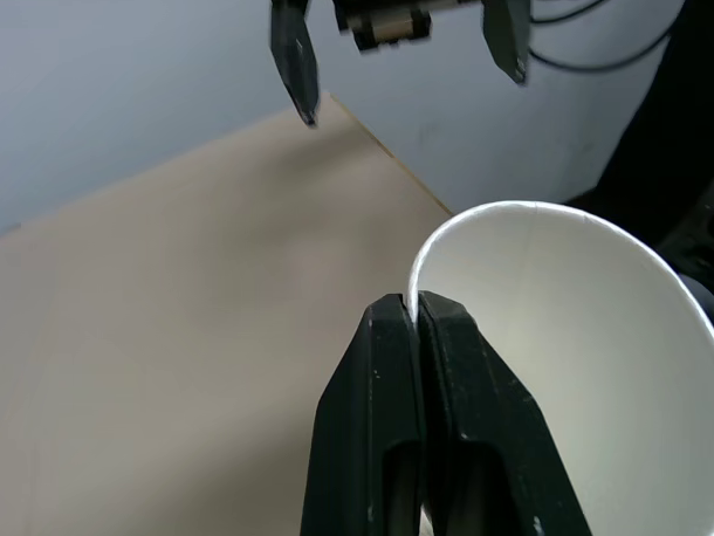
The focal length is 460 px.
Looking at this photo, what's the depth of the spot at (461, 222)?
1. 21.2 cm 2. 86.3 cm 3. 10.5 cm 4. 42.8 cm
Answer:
3
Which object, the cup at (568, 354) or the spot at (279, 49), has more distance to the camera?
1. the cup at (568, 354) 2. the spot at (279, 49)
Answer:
2
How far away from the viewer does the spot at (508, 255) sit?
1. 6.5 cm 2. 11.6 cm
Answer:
2
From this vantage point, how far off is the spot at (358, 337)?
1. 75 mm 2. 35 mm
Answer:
1
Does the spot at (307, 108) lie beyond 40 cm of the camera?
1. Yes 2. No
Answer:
2
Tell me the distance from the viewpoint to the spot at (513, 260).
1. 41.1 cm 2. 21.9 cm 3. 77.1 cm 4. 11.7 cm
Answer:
4
